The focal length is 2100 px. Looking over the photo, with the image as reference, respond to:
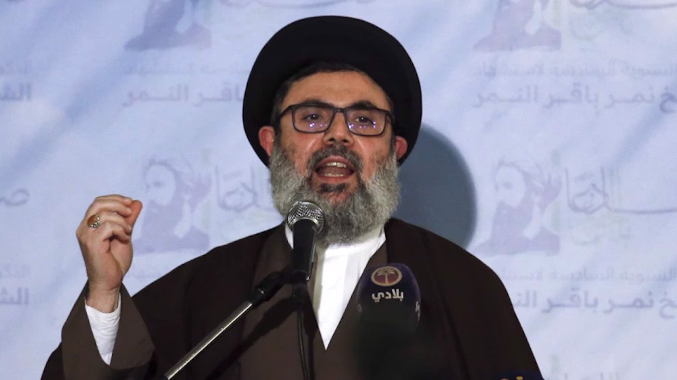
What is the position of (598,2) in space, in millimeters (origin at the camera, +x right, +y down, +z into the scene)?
(840, -608, 6801)

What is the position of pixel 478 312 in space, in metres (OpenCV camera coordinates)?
(0.38, 0.33, 5.65)

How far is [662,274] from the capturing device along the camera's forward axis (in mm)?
6590

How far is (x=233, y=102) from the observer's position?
6898 millimetres

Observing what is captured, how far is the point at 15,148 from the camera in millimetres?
6879

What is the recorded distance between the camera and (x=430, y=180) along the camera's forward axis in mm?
6941

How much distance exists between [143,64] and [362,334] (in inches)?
102

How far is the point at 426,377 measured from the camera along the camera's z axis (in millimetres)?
4406

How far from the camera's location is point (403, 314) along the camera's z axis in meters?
4.02

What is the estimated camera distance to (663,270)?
659 centimetres

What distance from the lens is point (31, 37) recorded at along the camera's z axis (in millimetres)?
6961

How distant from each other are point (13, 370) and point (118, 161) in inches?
29.8

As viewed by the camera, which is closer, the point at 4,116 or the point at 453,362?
the point at 453,362

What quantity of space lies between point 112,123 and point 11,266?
568 millimetres

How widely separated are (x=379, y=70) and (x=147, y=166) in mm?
1094

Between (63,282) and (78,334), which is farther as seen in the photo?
(63,282)

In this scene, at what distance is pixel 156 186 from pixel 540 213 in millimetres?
1243

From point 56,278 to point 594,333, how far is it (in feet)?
5.65

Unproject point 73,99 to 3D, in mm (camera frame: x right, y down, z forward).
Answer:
(-868, -296, 6887)

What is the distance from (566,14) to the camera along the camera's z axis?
22.3 ft

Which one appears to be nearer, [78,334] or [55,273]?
[78,334]
